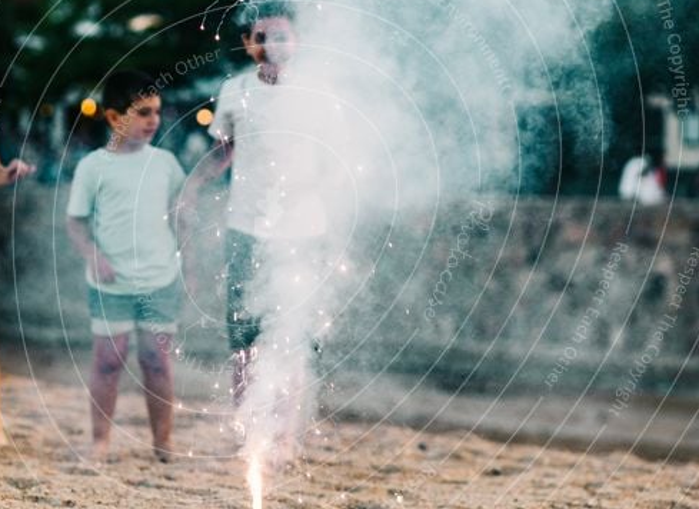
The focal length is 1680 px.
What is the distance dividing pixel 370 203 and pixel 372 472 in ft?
14.6

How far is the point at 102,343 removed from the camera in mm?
8190

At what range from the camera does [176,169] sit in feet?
26.3

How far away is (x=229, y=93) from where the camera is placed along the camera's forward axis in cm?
747

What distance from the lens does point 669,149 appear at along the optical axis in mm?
26161

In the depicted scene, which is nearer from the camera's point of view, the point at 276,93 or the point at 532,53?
the point at 276,93

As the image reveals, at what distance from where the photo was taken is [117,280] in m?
8.06

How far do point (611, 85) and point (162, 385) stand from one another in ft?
34.9

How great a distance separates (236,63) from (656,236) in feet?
17.6

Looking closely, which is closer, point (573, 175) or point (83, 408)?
point (83, 408)

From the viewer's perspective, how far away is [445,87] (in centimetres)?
1184

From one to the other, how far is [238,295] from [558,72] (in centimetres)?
749

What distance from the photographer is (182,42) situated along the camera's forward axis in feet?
101

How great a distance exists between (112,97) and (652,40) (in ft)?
36.1

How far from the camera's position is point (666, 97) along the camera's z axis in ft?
74.7

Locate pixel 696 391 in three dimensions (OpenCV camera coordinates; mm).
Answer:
(3917, 1542, 19180)

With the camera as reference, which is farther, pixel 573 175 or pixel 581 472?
pixel 573 175

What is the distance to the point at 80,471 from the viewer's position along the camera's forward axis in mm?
8197

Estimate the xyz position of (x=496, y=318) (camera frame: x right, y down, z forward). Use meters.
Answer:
(1.87, 0.81, 21.44)

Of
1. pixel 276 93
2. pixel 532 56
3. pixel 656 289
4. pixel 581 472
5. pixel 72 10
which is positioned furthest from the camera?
pixel 72 10

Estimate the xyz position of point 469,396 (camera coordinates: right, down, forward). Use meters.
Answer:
(1.25, 1.49, 17.66)

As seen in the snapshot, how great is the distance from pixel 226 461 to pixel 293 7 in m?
2.48

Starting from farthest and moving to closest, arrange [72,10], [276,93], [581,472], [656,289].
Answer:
[72,10], [656,289], [581,472], [276,93]
